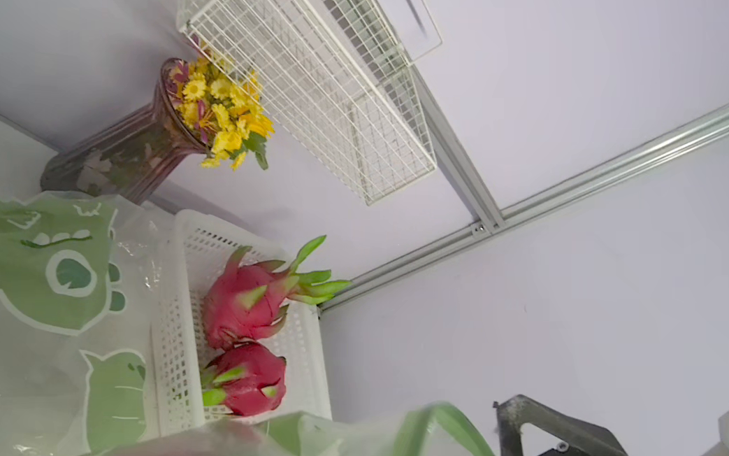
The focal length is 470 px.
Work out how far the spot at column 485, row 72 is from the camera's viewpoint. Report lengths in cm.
Approximately 64.2 centimetres.
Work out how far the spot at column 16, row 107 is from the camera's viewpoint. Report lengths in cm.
Approximately 52.4 centimetres.
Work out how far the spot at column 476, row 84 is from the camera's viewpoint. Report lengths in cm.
Approximately 65.2 centimetres.
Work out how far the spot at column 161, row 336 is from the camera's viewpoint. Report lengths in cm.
Approximately 49.7 centimetres.
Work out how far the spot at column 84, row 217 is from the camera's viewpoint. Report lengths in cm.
Approximately 41.6 centimetres.
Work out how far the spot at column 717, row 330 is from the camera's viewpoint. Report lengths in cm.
Approximately 71.3 centimetres.
